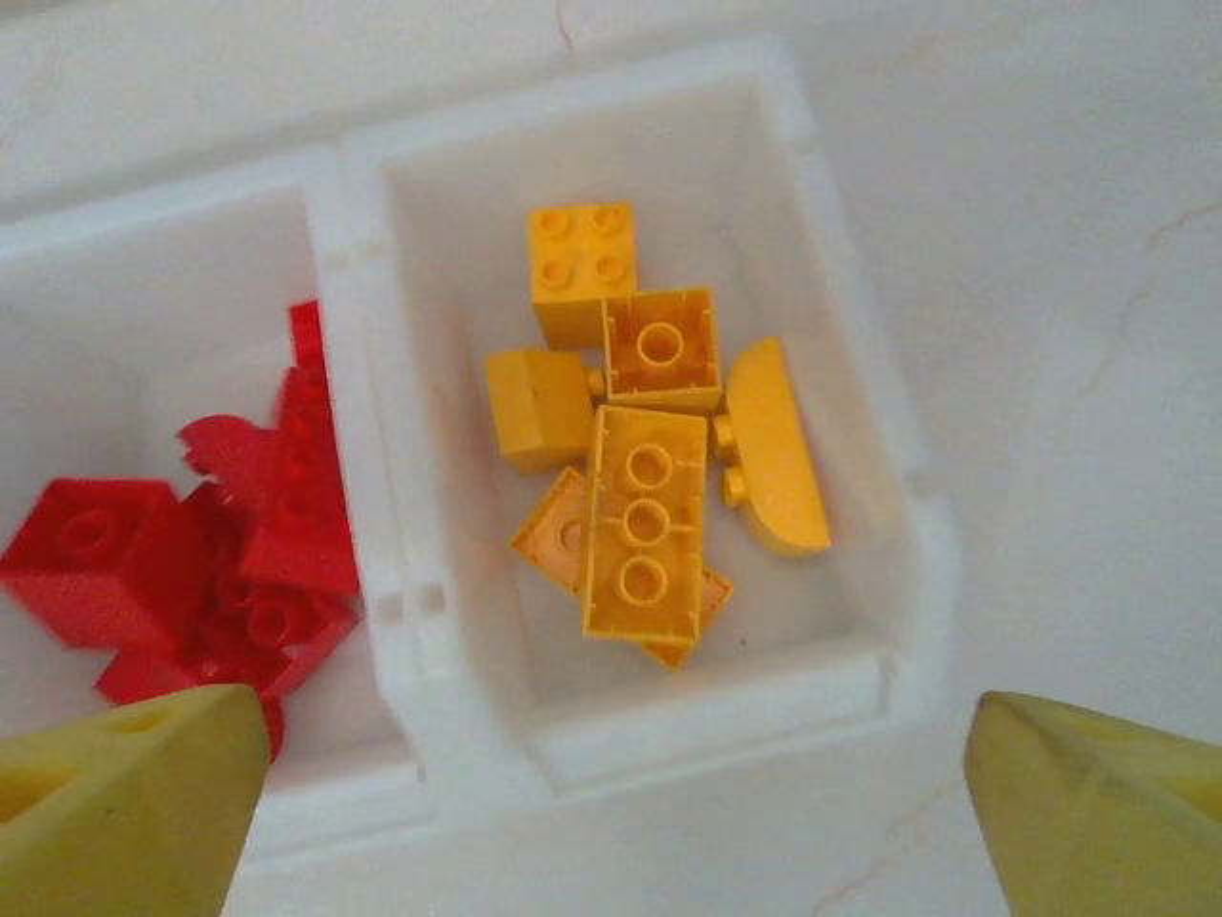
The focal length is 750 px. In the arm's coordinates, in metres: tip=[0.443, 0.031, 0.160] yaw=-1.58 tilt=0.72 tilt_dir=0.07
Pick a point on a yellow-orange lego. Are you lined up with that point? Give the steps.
Yellow-orange lego: pixel (583, 247)
Spot straight below the gripper: (643, 687)
Gap right in the image: about -0.016 m
Gap up in the image: about 0.125 m
Image right, in the arm's axes = (cos(yaw), sin(yaw)) = (cos(-1.58), sin(-1.58)) = (-0.009, -1.000)
Image up, in the arm's axes = (-sin(yaw), cos(yaw)) = (1.000, -0.009)
Move = gap right * image right + gap up * image up = -0.016 * (-0.009, -1.000) + 0.125 * (1.000, -0.009) = (0.125, 0.015) m
Target = tip + move = (0.443, 0.031) + (0.125, 0.015) = (0.568, 0.046) m
Length of the move = sqrt(0.125^2 + 0.015^2) = 0.126 m
Lined up (within 0.02 m)? 0.126 >= 0.02, so no
